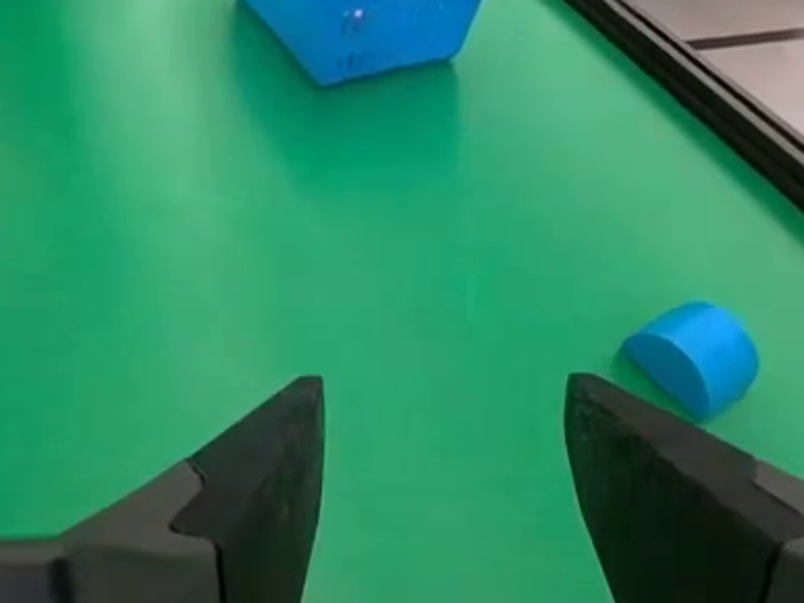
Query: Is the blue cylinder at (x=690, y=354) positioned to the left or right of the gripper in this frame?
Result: right
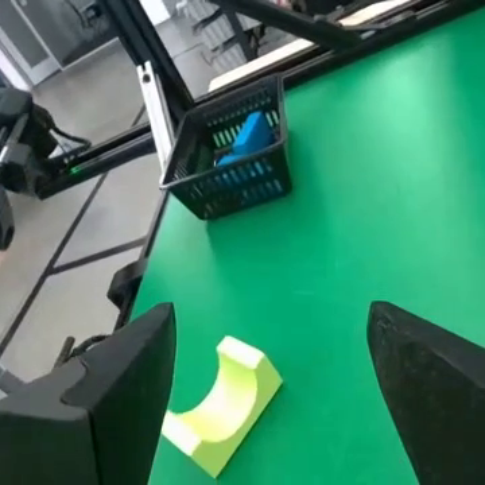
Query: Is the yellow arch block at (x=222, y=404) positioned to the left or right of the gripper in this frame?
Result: left
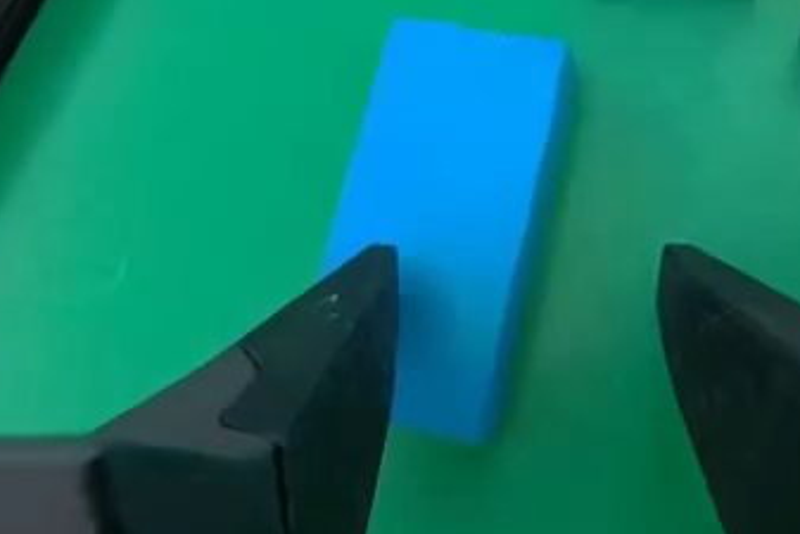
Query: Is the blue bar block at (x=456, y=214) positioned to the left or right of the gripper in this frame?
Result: left
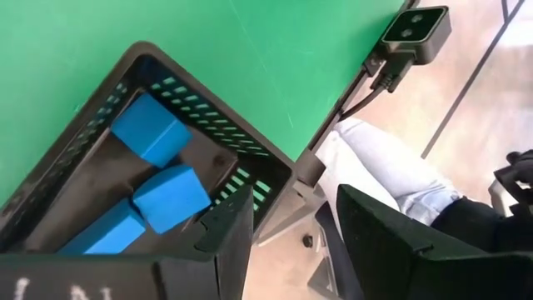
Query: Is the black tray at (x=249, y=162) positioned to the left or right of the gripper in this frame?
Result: left
